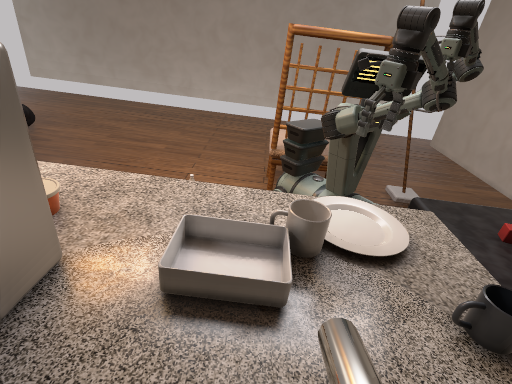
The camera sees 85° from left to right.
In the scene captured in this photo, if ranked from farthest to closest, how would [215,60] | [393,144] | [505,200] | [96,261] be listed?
[215,60]
[393,144]
[505,200]
[96,261]

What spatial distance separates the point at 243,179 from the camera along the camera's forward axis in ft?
9.301

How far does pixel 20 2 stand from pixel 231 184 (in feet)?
20.518

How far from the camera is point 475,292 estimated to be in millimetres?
566

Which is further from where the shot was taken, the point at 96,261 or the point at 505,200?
the point at 505,200

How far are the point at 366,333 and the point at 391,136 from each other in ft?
17.350

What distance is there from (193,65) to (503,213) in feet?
19.548

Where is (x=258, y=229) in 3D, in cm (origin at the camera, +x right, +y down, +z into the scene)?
(0.5, 7.9, 59.2)

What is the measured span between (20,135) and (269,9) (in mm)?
5941

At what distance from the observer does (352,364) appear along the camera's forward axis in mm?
156

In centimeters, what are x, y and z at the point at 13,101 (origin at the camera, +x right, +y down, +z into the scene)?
(-31.9, -11.9, 37.0)

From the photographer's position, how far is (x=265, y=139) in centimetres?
406.9

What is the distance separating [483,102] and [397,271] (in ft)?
14.427

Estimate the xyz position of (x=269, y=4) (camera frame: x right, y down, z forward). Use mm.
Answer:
(251, -3484, 5232)

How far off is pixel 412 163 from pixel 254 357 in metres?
4.145

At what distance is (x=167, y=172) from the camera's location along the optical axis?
2.777 m

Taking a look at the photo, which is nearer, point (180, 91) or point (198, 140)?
point (198, 140)

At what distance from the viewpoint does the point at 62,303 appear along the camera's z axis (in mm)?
439

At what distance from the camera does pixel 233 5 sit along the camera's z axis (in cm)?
527.2

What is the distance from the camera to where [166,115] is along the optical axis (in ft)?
15.039

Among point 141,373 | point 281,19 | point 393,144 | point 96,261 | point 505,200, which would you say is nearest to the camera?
point 141,373

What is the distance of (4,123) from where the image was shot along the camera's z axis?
0.361 meters

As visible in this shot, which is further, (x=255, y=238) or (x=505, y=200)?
(x=505, y=200)
